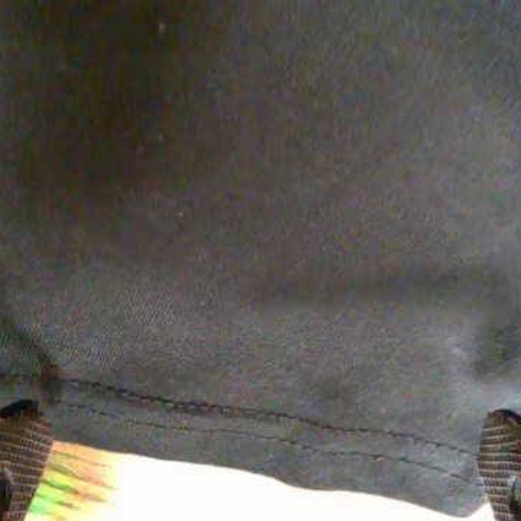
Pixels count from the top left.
**Question:** Estimate how far from the lens the black fabric at (287, 229) is. I need it in m. Answer in a sentence.
**Answer:** The camera sees the black fabric at (287, 229) at a depth of 0.090 m.

**Question:** In the image from the wrist camera, what shift lines the gripper up on the black fabric at (287, 229)? I need it in m. Answer in a sentence.
**Answer:** Before approaching the black fabric at (287, 229), the arm must first move 0.005 m to the right and 0.038 m up.

